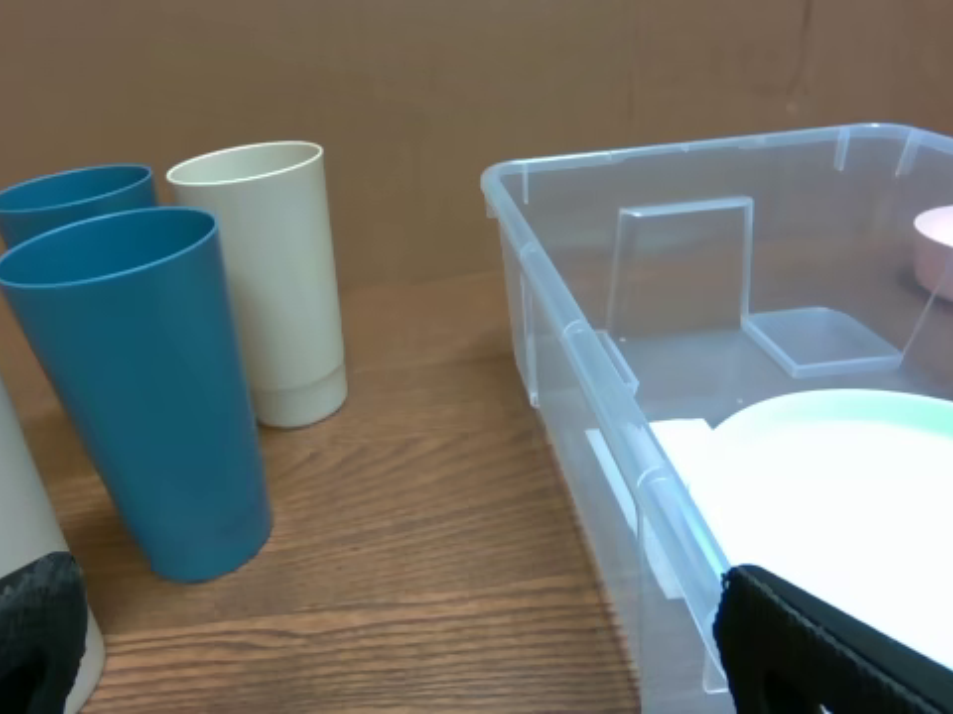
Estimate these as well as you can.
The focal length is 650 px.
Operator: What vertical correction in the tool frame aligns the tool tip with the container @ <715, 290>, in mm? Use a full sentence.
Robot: The up/down move of the end effector in its own frame that lines it up with the container @ <715, 290> is 87 mm down.
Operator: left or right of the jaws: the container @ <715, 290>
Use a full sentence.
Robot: The side of the gripper that the container @ <715, 290> is on is the right.
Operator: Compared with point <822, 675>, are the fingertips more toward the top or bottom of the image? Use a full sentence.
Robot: The fingertips are closer to the top edge than point <822, 675>.
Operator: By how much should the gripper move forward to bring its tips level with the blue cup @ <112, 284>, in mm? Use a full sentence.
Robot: The blue cup @ <112, 284> lies ahead of the gripper tips, along the gripper axis, by 148 mm.
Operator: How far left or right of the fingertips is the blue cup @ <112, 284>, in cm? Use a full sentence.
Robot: The horizontal offset in the image from the tool tip to the blue cup @ <112, 284> is 10.5 cm left.
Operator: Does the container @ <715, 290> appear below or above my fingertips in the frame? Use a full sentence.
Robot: The container @ <715, 290> appears above the fingertips in the frame.
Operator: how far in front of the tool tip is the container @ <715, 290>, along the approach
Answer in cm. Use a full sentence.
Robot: The along-axis distance from the fingertips to the container @ <715, 290> works out to 36.8 cm.
